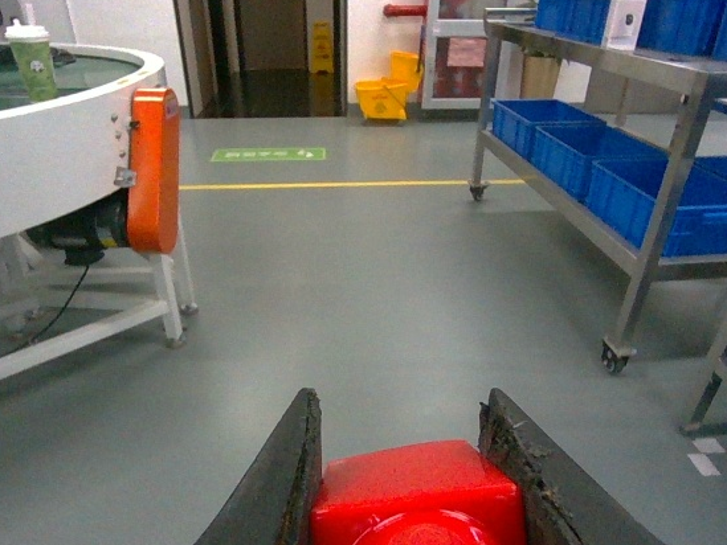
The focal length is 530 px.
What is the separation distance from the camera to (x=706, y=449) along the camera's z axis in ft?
4.761

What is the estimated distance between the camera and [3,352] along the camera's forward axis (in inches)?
67.34

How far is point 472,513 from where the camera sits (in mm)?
78

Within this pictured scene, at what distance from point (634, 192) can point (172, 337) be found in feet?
5.083

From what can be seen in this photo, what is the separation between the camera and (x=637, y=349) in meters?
1.835

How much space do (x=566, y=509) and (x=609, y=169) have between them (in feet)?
6.723

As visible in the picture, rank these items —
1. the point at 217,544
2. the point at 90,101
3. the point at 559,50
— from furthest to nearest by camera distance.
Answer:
the point at 559,50 → the point at 90,101 → the point at 217,544

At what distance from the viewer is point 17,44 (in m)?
1.233

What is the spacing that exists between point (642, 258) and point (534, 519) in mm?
1654

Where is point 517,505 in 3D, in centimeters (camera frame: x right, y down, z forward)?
(2.3, 3.5, 7.8)

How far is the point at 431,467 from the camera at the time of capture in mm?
87

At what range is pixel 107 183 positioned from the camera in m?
1.349

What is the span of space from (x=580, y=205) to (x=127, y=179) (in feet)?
4.859

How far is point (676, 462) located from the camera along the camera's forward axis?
1405 mm

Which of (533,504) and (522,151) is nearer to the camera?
(533,504)

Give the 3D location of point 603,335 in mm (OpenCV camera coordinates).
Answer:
(857, 227, 1910)

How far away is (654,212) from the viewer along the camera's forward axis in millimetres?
1478

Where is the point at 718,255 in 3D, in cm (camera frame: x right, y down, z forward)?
(104.4, -4.8, 157.9)

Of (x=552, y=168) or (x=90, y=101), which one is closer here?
(x=90, y=101)

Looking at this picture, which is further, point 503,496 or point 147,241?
point 147,241

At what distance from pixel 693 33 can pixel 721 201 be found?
531mm

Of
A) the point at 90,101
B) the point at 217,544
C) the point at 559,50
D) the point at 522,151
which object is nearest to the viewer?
the point at 217,544

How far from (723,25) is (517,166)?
91.9cm
